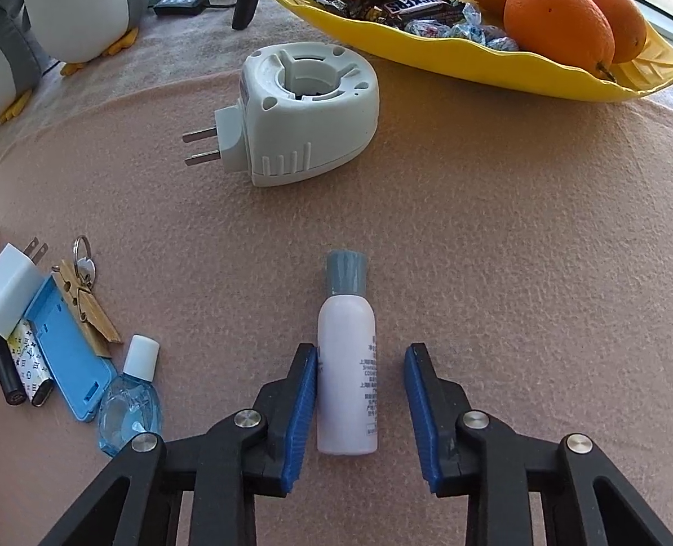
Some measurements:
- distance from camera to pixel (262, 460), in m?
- 0.068 m.
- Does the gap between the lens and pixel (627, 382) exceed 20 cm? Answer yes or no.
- No.
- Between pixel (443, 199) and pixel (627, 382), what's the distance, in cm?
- 12.2 cm.
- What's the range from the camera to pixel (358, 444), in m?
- 0.103 m.
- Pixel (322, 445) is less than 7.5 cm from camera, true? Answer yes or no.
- No.
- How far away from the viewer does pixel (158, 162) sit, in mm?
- 169 mm.
